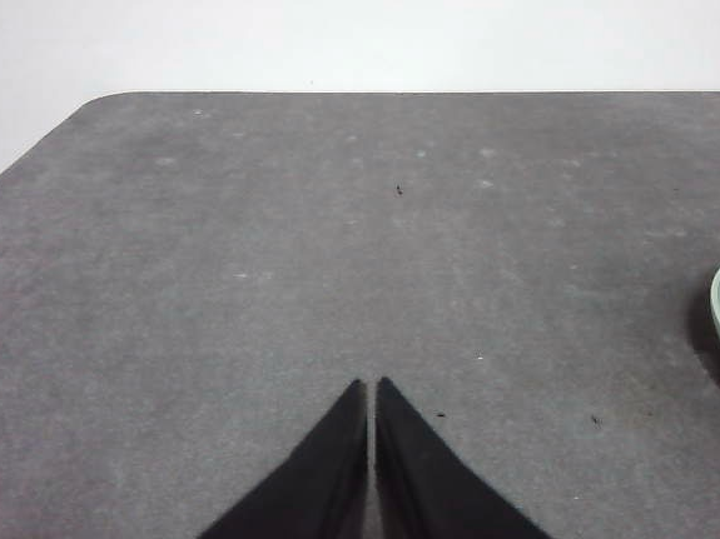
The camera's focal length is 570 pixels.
Operator: From this vantage point, how far off is pixel [267, 273]?
[A] 0.367 m
[B] 0.237 m
Robot: A
Operator: What's the depth of pixel [539, 502] in this frame?
[A] 0.233 m
[B] 0.434 m
Robot: A
Operator: whether pixel [710, 80] is farther from the viewer than pixel [54, 535]
[A] Yes
[B] No
Robot: A
Operator: From the camera's point of view, is pixel [159, 533] or pixel [636, 204] farther away?
[A] pixel [636, 204]
[B] pixel [159, 533]
Robot: A
Operator: I want to know how far pixel [604, 223] is from the camera.
[A] 0.110 m
[B] 0.216 m
[C] 0.425 m
Robot: C
